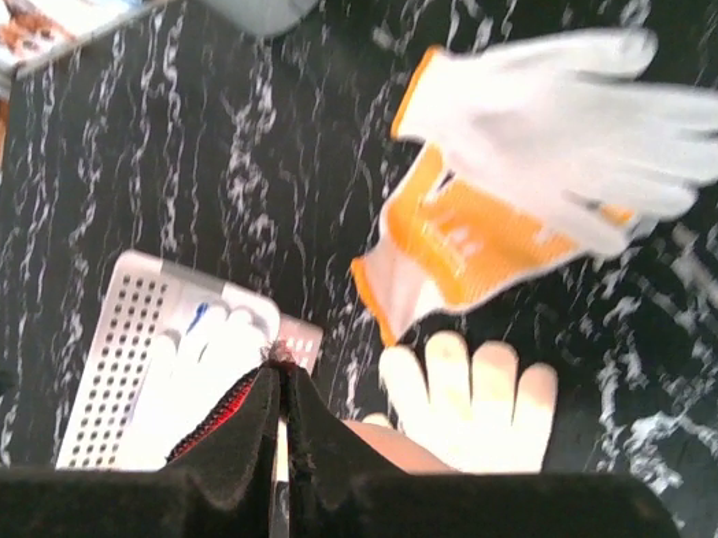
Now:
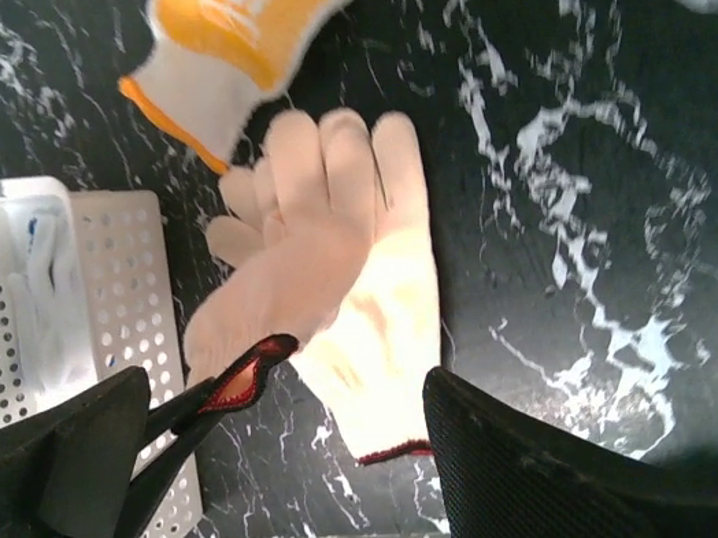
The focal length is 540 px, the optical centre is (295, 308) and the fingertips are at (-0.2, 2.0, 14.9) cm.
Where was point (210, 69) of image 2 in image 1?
[412, 272]
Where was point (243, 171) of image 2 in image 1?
[405, 351]
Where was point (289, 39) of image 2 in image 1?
[487, 283]
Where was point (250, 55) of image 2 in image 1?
[449, 278]
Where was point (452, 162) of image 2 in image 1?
[576, 418]
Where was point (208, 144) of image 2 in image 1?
[392, 324]
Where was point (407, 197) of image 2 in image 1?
[533, 428]
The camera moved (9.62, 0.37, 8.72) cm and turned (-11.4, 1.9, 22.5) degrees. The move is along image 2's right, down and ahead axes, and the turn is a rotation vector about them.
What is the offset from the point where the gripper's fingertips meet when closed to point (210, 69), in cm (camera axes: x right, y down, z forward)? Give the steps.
Match in image 1: (412, 272)
Lens distortion: small
Corrected for the turn = (412, 272) rotated by (11.4, -1.9, -22.5) degrees = (353, 124)
Disparity in x = 353 - 210 = 143 px
Pixels from centre = 353 - 295 = 58 px
Depth = (focal length * move right - pixels from centre * move ahead) / disparity = (540 * 9.62 - 58 * 8.72) / 143 = (5194.8 - 505.76) / 143 = 4689.04 / 143 = 32.8 cm
Right of the camera = (x - centre x) * depth / focal length = (210 - 295) * 32.8 / 540 = -5.2 cm
Down from the camera = (y - centre y) * depth / focal length = (69 - 308) * 32.8 / 540 = -14.5 cm
Offset = (right, down, depth) - fingertips = (-5.2, -14.5, 32.8) - (-0.2, 2.0, 14.9) = (-5.0, -16.5, 17.9) cm
Between the fingers? no
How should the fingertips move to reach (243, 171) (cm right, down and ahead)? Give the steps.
Match in image 1: (405, 351)
Lens distortion: small
Corrected for the turn = (405, 351) rotated by (11.4, -1.9, -22.5) degrees = (375, 204)
Disparity in x = 375 - 243 = 132 px
Pixels from centre = 375 - 295 = 80 px
Depth = (focal length * move right - pixels from centre * move ahead) / disparity = (540 * 9.62 - 80 * 8.72) / 132 = (5194.8 - 697.6) / 132 = 4497.2 / 132 = 34.1 cm
Right of the camera = (x - centre x) * depth / focal length = (243 - 295) * 34.1 / 540 = -3.3 cm
Down from the camera = (y - centre y) * depth / focal length = (171 - 308) * 34.1 / 540 = -8.7 cm
Offset = (right, down, depth) - fingertips = (-3.3, -8.7, 34.1) - (-0.2, 2.0, 14.9) = (-3.1, -10.7, 19.2) cm
Between the fingers? no
